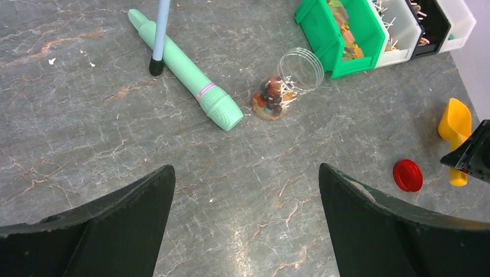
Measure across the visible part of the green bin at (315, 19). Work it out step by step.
Real span ≈ 13.5 cm
Edges: (311, 48), (374, 15)
Span in the image = √((374 - 311)² + (48 - 15)²) = 71 px
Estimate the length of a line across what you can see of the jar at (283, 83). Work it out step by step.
Real span ≈ 12.3 cm
Edges: (253, 108), (317, 57)
Span in the image = √((317 - 253)² + (108 - 57)²) = 82 px
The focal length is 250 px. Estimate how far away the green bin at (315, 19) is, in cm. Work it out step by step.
Depth = focal length × real span / span in the image = 250 × 13.5 / 71 = 47.5 cm
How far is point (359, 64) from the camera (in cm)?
49.1
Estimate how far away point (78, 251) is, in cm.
6.5
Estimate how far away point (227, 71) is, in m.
0.425
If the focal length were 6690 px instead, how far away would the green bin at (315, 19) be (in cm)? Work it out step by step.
Depth = focal length × real span / span in the image = 6690 × 13.5 / 71 = 1272.0 cm
